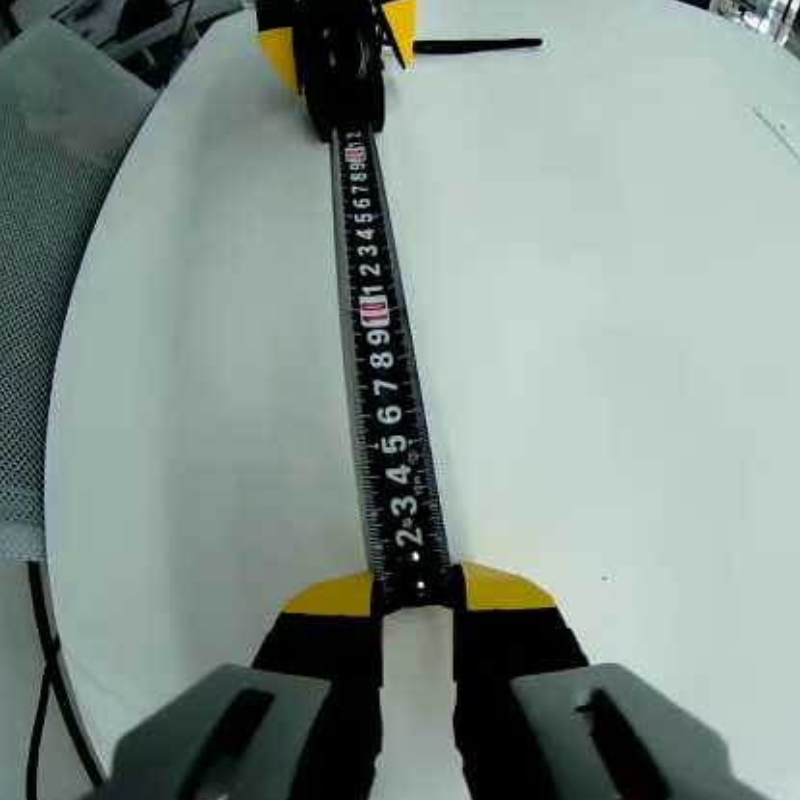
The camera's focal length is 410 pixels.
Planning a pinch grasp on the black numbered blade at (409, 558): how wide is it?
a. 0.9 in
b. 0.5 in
a.

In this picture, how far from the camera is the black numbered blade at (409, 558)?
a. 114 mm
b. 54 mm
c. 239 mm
a.

